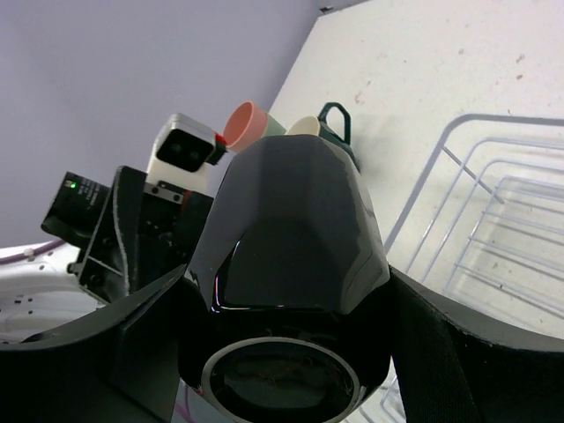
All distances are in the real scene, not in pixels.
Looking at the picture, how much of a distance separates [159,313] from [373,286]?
6.3cm

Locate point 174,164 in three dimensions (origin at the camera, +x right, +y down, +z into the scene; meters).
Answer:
(-0.104, -0.048, 0.314)

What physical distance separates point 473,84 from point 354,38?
33.9 centimetres

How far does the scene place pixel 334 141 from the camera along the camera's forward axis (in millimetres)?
495

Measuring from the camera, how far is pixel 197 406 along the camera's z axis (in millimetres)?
638

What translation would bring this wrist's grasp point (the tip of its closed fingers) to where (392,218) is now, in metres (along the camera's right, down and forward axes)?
(0.141, -0.016, 0.316)

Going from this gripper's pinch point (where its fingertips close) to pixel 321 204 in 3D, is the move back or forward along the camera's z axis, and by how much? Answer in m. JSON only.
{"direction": "back", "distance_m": 0.029}

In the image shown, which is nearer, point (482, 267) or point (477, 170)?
point (482, 267)

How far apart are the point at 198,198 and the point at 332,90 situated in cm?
47.8

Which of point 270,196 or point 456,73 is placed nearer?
point 270,196

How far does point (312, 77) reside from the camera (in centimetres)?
77.5

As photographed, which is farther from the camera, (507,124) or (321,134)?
(321,134)

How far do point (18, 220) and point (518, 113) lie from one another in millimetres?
869

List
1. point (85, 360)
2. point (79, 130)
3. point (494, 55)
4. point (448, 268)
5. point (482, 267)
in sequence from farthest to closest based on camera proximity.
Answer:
point (79, 130) > point (494, 55) > point (448, 268) > point (482, 267) > point (85, 360)

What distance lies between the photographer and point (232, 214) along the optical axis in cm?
12.1

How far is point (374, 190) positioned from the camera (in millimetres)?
510

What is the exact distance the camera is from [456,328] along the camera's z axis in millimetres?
75

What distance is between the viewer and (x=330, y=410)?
108 mm

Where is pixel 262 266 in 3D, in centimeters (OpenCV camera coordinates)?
(-0.8, 1.4, 10.0)

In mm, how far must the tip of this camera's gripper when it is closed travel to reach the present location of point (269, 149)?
50

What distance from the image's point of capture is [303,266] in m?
0.10

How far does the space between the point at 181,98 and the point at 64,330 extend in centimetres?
79.3

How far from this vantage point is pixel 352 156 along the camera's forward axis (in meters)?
0.53

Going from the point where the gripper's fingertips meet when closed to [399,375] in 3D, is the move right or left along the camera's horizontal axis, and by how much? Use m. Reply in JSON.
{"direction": "right", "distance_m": 0.037}

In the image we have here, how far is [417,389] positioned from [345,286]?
0.04 metres

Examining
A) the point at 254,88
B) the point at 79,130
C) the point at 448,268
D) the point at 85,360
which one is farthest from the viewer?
the point at 254,88

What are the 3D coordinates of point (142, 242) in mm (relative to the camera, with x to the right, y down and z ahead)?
(-113, 20, 266)
